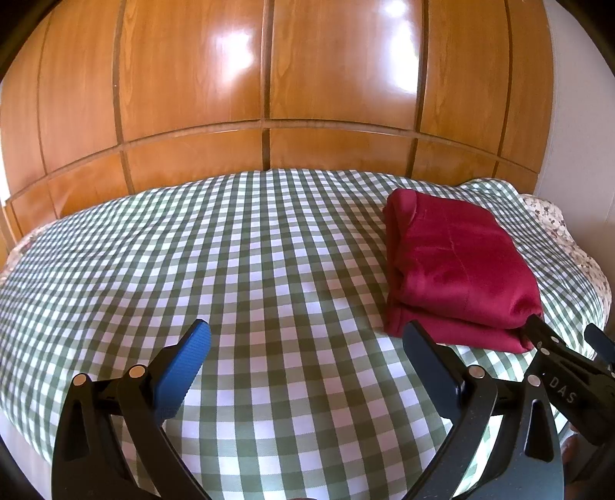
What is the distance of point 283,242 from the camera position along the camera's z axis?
32.0cm

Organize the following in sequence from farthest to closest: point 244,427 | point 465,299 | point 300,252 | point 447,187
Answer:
point 447,187, point 300,252, point 465,299, point 244,427

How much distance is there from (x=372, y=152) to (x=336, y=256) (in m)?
0.39

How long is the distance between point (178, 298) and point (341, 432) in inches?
8.58

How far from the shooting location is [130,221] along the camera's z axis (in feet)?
1.23

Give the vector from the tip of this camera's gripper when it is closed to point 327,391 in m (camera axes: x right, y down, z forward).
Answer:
(0.017, 0.069, 0.032)

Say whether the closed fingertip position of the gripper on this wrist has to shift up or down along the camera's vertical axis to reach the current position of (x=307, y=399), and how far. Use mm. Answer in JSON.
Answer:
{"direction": "down", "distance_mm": 72}

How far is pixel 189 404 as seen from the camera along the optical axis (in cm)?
14.5

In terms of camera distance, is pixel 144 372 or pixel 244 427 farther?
pixel 244 427

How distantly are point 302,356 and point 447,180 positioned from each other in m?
0.70

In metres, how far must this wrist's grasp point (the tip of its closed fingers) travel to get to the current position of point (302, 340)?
0.08

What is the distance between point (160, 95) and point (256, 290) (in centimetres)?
51.1

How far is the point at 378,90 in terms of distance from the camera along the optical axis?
444 millimetres

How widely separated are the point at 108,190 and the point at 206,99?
0.38 metres

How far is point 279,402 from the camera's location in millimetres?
154

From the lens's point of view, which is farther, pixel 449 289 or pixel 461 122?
pixel 461 122

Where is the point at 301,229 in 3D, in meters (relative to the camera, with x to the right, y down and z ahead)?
(-0.007, -0.040, 0.346)

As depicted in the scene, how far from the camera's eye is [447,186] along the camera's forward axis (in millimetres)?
551

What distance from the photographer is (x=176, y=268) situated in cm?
28.1

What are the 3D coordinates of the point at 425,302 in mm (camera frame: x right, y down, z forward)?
(98, 37, 175)

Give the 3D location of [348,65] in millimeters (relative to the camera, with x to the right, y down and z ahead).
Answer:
(96, -434, 400)

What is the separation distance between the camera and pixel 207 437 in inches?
4.91

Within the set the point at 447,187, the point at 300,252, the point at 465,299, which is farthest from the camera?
the point at 447,187

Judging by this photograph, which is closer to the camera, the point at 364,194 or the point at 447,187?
the point at 364,194

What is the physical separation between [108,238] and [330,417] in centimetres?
46.7

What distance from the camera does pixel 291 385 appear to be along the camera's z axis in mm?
166

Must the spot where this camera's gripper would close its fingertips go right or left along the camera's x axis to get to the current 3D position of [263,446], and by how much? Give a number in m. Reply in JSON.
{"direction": "left", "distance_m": 0.030}
